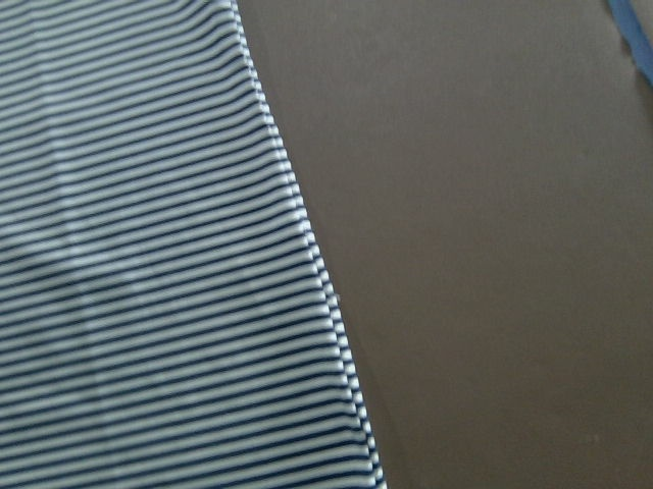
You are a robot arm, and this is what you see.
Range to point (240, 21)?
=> 239 mm
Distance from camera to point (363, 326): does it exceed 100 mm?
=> yes
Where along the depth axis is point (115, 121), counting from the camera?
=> 239 mm
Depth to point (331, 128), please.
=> 228 mm
